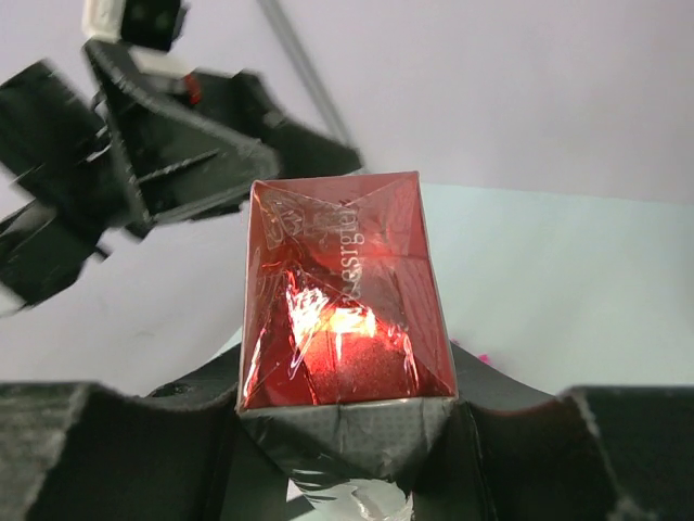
<question>Find the depth of the spot at (x=427, y=47). Don't use digits.</question>
<answer>Sixty-nine centimetres.</answer>
<question>checking depth order, the spot at (x=668, y=154) or the spot at (x=23, y=352) nearer the camera?</question>
<answer>The spot at (x=668, y=154).</answer>
<question>Tell me the distance between the camera and the spot at (x=37, y=329). Don't use digits.</question>
<answer>Seventy centimetres.</answer>
<question>The spot at (x=67, y=325) and the spot at (x=158, y=50): which of them is farther from the lens?</question>
<answer>The spot at (x=67, y=325).</answer>
<question>What's the spatial distance between the spot at (x=67, y=325) and the spot at (x=23, y=352)? Don't use digits.</question>
<answer>Seven centimetres.</answer>
